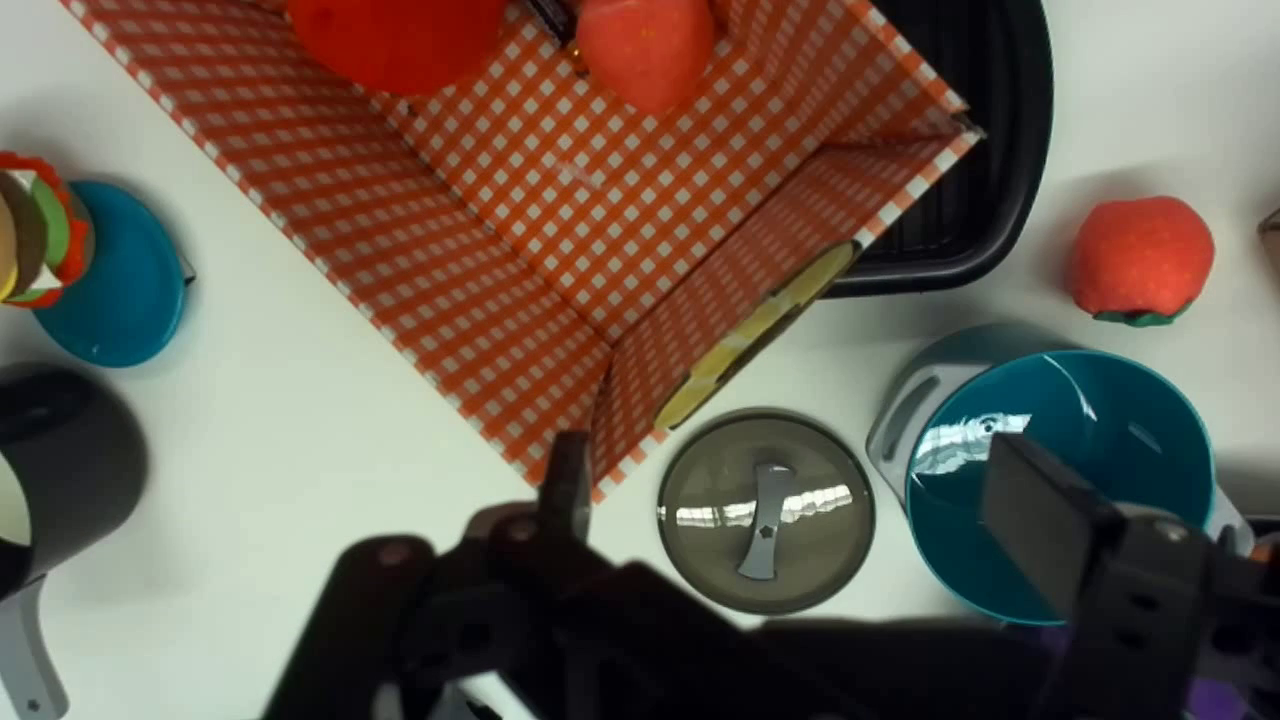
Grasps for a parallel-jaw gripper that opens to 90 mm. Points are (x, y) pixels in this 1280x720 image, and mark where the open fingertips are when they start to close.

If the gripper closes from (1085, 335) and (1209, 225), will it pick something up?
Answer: No

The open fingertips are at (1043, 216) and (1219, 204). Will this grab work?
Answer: Yes

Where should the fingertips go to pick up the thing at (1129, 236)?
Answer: [[1035, 216], [1210, 296]]

